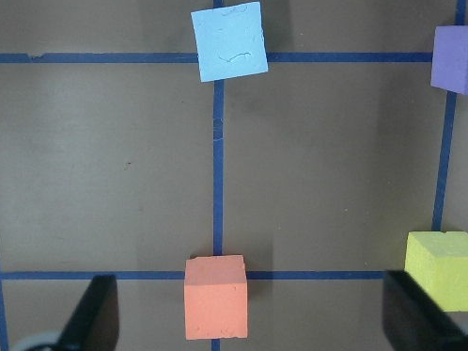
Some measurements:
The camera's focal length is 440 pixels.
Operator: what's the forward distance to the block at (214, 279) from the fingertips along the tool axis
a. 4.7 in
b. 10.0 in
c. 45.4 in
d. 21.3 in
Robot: b
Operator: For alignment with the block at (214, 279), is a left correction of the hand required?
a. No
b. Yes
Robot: b
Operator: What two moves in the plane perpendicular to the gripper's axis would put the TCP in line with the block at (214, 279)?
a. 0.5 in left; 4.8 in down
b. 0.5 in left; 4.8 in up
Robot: a
